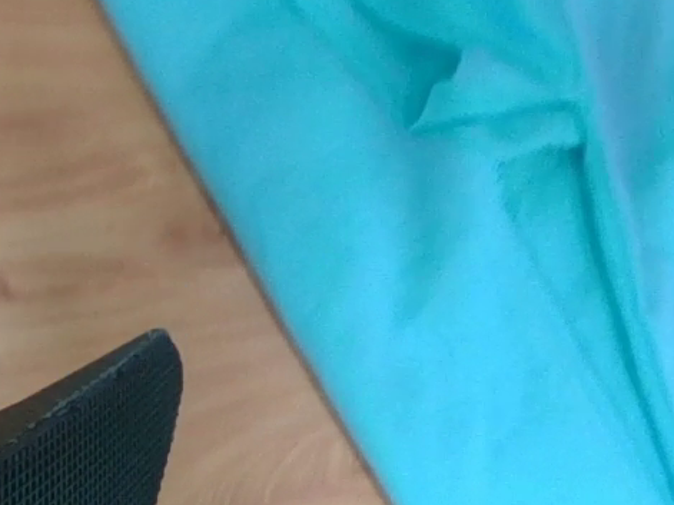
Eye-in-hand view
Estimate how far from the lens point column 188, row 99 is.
34.9 cm

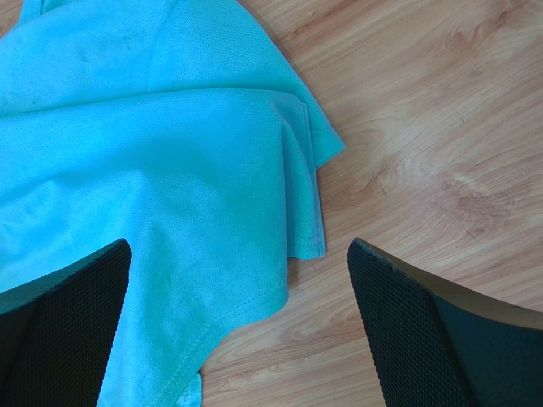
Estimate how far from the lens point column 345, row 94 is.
22.8 cm

